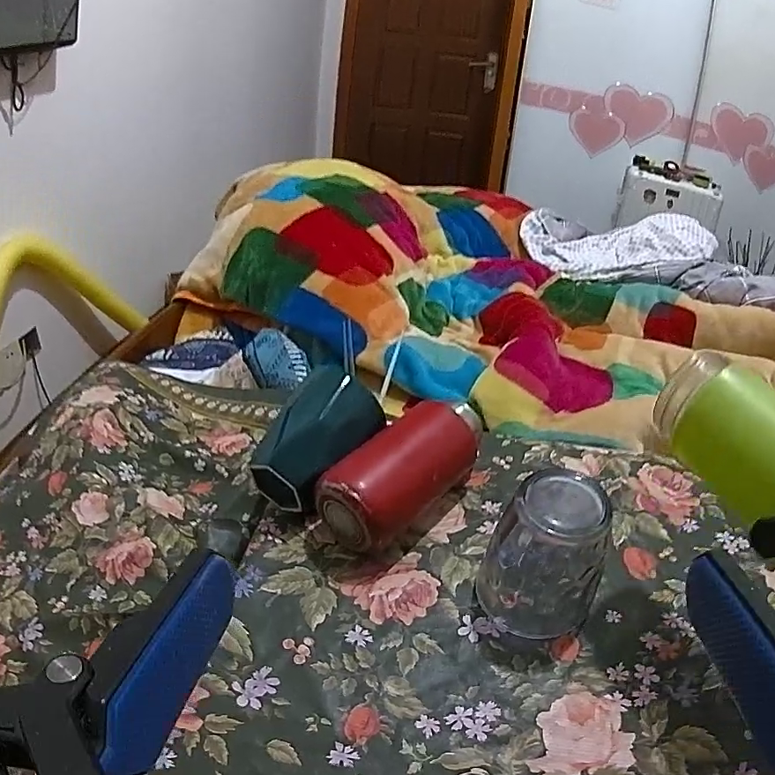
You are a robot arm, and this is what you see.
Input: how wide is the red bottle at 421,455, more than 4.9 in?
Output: No
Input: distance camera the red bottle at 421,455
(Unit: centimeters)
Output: Roughly 34.4 cm from the viewpoint.
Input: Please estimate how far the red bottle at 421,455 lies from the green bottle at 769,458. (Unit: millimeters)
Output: roughly 208 mm
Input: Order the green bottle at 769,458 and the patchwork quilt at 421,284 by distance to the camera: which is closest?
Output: The green bottle is closer to the camera.
